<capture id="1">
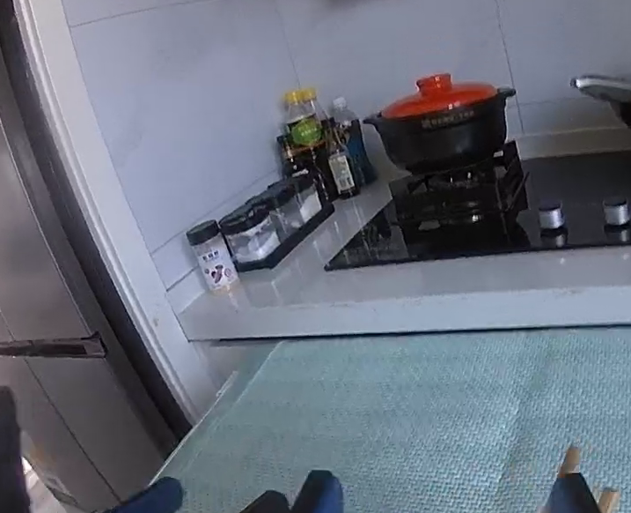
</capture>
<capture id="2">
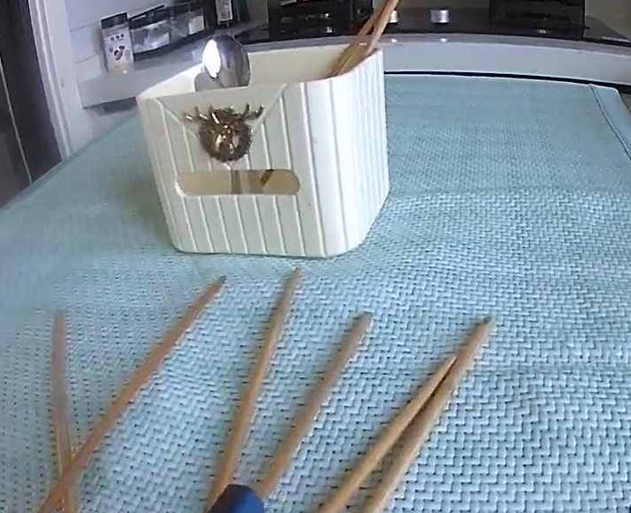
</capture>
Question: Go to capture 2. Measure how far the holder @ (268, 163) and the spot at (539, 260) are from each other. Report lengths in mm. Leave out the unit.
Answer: 195

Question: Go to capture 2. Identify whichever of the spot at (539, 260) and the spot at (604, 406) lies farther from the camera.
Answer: spot at (539, 260)

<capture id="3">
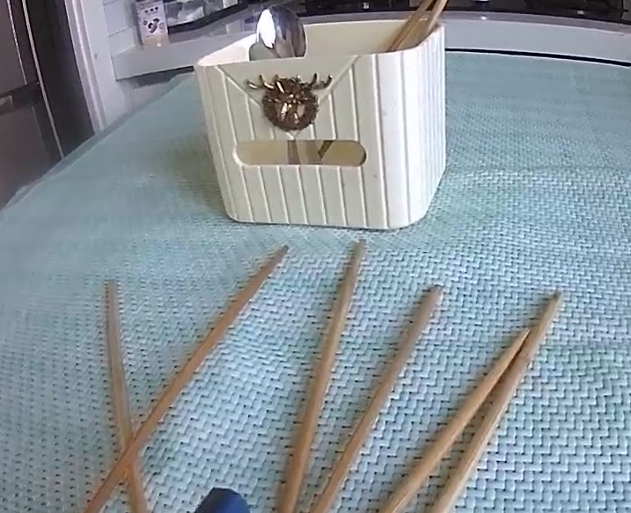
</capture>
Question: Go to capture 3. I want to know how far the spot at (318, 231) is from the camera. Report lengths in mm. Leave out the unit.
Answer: 390

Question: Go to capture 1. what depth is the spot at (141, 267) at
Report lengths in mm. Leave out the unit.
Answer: 840

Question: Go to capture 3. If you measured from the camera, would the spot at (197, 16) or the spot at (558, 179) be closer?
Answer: spot at (558, 179)

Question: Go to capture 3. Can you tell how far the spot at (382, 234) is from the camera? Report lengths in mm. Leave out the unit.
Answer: 378

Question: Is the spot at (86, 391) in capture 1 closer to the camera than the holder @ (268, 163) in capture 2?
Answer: no

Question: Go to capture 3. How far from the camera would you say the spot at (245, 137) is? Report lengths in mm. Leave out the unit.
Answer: 376

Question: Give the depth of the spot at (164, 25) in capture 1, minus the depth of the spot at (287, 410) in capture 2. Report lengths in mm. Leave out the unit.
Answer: 642

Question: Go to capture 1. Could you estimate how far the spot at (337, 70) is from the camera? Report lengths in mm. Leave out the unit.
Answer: 1194

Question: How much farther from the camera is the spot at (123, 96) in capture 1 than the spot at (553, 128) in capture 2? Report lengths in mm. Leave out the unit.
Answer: 257

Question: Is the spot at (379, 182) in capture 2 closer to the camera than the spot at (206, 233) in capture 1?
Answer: yes

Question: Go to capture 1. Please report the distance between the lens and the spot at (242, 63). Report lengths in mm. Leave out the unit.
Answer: 1088

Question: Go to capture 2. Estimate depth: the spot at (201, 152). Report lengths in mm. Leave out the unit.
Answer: 366

